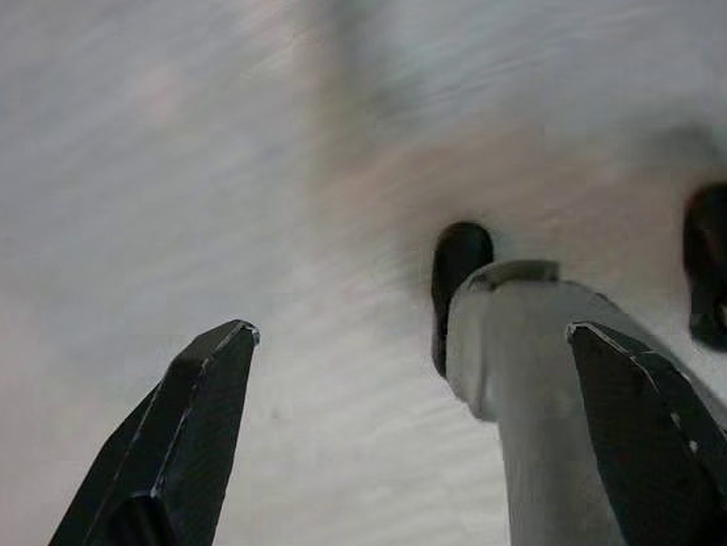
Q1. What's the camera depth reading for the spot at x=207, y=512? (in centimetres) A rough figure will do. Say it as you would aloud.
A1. Eight centimetres.

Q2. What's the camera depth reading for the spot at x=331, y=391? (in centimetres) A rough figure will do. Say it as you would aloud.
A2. Sixty-seven centimetres.

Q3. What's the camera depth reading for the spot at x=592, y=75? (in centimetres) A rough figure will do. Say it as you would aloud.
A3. Fifty-six centimetres.

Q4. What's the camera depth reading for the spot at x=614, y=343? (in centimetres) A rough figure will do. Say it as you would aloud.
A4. Ten centimetres.

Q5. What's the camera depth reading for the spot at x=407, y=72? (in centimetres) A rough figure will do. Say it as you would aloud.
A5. Sixty centimetres.

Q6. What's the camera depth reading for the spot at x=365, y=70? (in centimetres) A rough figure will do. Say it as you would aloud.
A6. Sixty-one centimetres.

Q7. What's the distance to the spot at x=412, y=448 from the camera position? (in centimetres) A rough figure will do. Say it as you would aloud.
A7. Sixty-seven centimetres.

